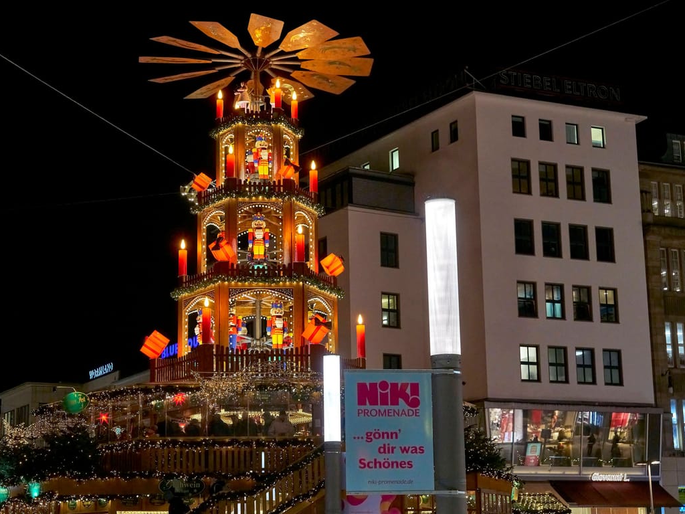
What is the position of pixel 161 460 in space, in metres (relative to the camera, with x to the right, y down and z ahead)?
(-4.76, 5.36, 30.60)

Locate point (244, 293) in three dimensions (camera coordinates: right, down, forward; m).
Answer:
(-3.04, 1.13, 36.18)

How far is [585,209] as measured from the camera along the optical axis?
55.6 m

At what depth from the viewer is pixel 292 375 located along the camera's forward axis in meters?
31.7

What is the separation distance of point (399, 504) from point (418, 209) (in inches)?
1204

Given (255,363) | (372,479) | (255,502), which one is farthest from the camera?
(255,363)

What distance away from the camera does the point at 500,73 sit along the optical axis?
55.4m

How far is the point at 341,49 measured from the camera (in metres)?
37.0

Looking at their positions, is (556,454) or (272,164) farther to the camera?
(556,454)

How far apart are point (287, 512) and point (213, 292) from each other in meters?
12.5

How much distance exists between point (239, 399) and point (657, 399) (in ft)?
102

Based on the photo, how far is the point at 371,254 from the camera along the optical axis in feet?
177

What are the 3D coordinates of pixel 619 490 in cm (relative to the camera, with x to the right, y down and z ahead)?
(1280, 1079, 5428)

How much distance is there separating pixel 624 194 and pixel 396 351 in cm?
1376

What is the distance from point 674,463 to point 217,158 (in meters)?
29.8

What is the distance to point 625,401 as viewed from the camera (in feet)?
180

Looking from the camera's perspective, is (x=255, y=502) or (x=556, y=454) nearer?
(x=255, y=502)

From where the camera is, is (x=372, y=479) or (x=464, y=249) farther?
(x=464, y=249)

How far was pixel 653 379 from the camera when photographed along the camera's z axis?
56.7 metres

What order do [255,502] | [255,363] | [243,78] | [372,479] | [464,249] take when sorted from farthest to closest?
[464,249]
[243,78]
[255,363]
[255,502]
[372,479]

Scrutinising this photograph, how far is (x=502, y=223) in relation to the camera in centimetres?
5325

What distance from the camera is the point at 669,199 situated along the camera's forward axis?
59949 mm

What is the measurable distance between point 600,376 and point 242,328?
20894 millimetres
